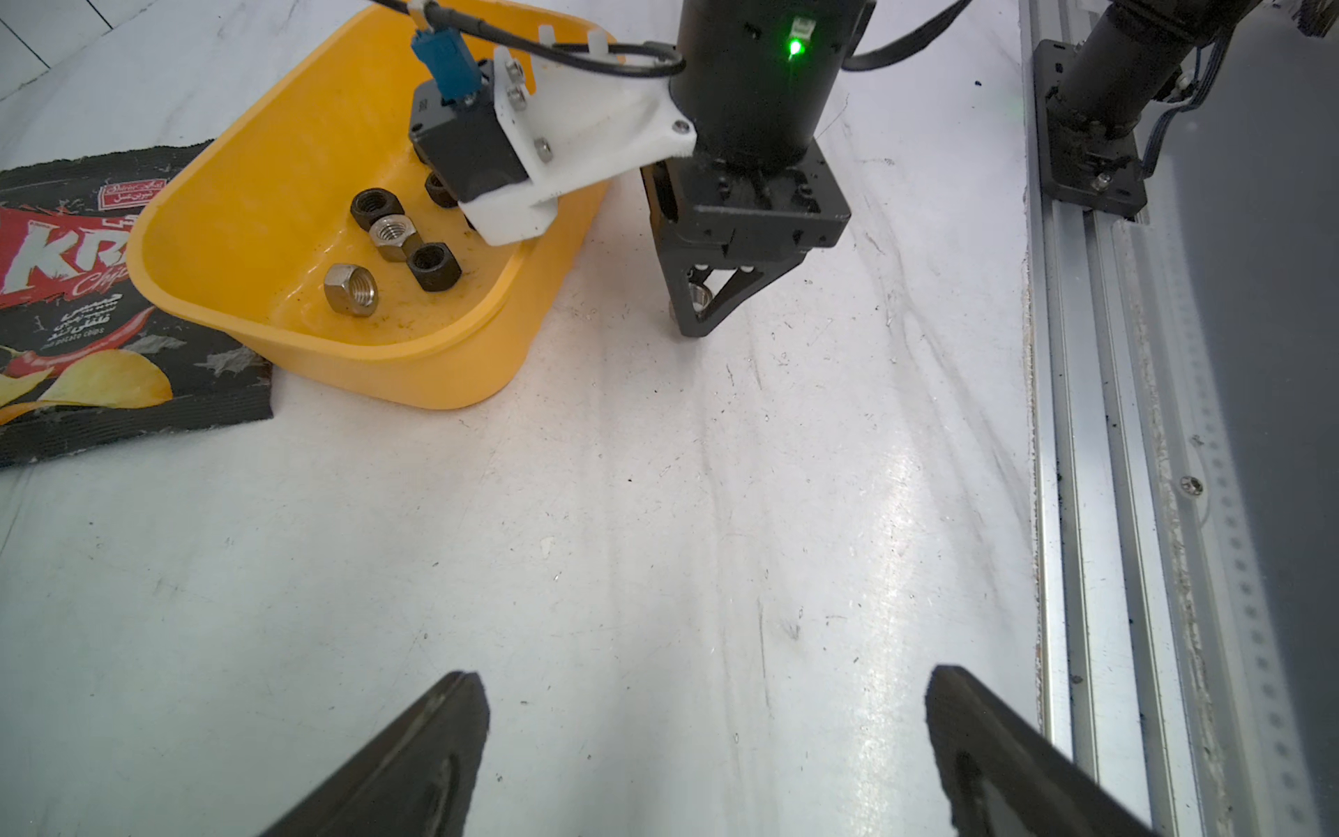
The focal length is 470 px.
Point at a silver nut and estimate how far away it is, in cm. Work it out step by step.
Position in the image: (351, 286)
Edges: (348, 314), (355, 265)
Size in the image = sqrt((355 - 348)**2 + (314 - 265)**2) = 49 px
Real size ~ 2.4 cm
Depth = focal length * real size / size in the image = 470 * 2.4 / 49 = 23.0 cm
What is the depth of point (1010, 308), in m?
0.292
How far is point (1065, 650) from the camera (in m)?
0.211
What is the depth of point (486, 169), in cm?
16.7
